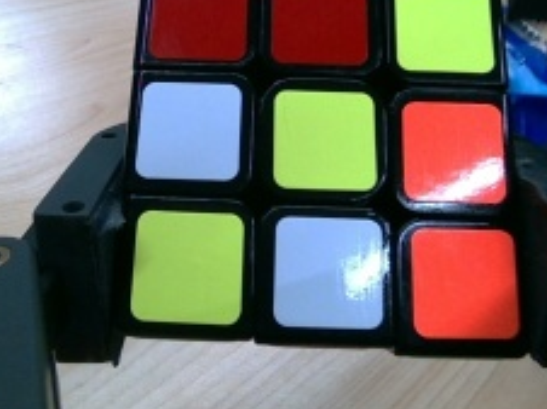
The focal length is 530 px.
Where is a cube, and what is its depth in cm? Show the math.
Location: (320, 156)
Edges: (274, 140), (376, 140)
Size in pixels = 376 - 274 = 102 px
Real size ≈ 1.7 cm
Depth = focal length × real size / size in pixels = 530 × 1.7 / 102 = 8.8 cm
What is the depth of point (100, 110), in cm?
27.8
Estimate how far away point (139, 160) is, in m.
0.086
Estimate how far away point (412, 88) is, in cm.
9.0
